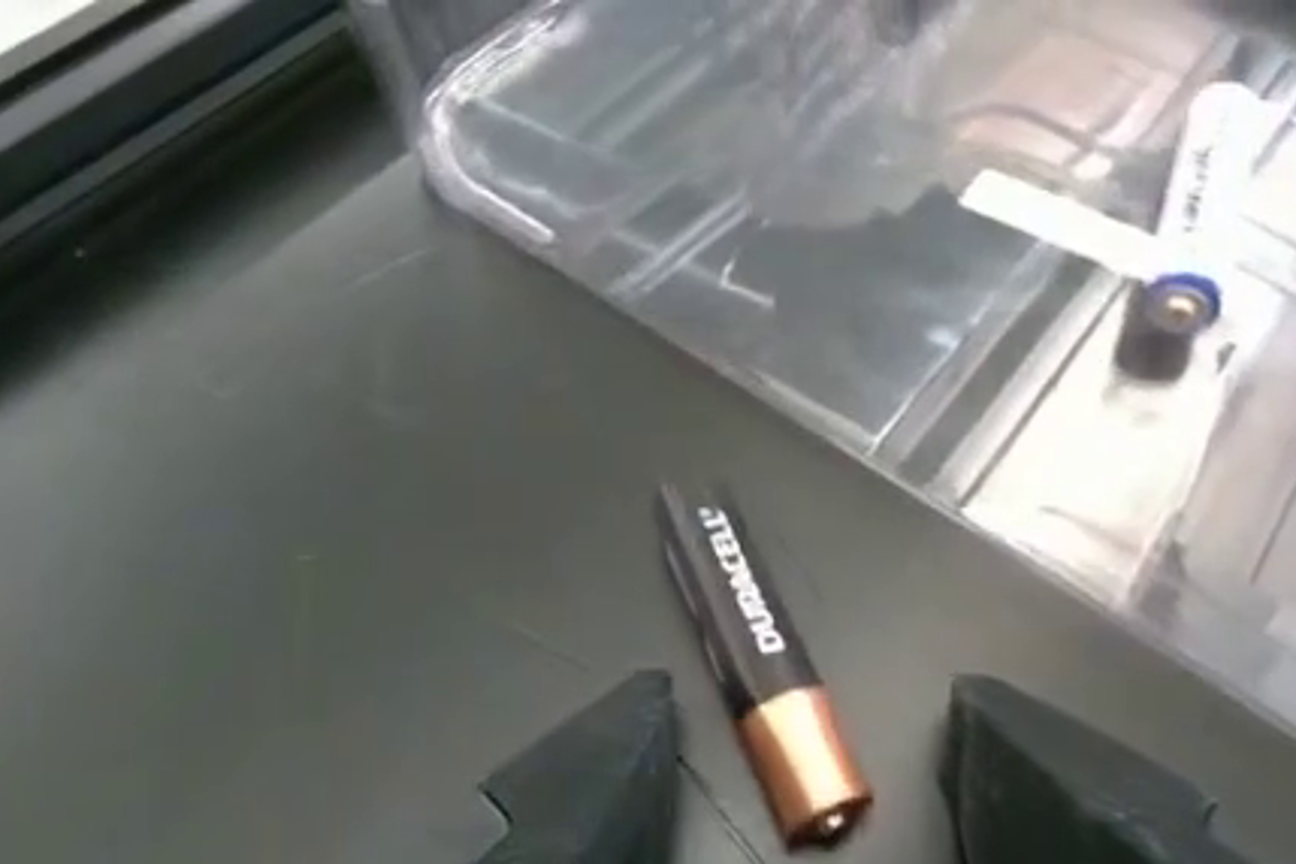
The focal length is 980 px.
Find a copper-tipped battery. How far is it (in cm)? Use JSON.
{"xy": [762, 672], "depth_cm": 10.8}
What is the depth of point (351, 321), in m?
0.14
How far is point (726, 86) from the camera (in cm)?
15.8
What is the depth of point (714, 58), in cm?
16.2
